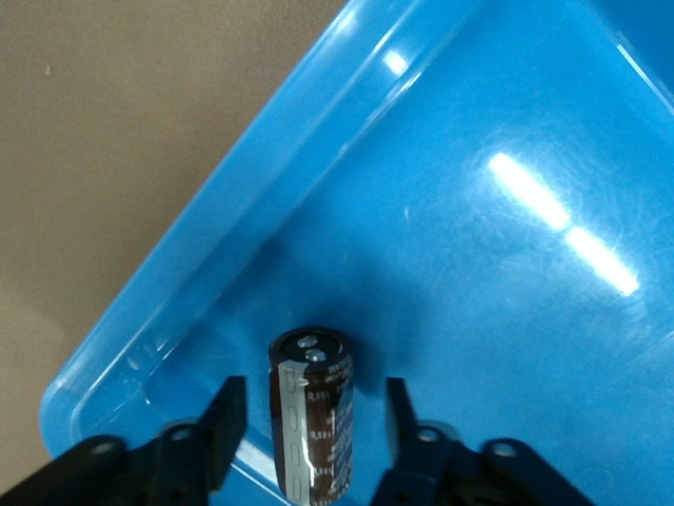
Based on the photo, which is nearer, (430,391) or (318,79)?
(318,79)

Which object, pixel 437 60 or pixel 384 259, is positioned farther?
pixel 384 259

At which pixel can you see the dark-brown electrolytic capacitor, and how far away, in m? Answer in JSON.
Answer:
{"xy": [312, 422], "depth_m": 0.135}

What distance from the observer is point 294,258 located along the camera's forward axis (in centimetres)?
14.8

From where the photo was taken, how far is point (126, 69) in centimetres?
13.3

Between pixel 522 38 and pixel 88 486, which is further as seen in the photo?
pixel 522 38

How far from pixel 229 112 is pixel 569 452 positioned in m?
0.188

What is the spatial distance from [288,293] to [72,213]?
86 millimetres

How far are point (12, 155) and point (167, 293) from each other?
0.084 meters

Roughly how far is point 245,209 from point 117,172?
0.064 metres

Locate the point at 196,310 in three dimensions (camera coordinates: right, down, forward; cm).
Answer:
(-5.5, 2.0, 15.7)

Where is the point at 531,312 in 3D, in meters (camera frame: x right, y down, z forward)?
(0.070, 0.020, 0.148)

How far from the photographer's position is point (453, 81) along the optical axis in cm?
12.4

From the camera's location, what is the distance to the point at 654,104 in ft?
0.402

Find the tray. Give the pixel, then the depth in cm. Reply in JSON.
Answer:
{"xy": [506, 211], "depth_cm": 13.7}

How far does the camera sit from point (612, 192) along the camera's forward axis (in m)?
0.132

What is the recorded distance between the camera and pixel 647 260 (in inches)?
5.46

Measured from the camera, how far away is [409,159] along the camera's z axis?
5.24 inches

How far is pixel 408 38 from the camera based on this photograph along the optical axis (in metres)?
0.105
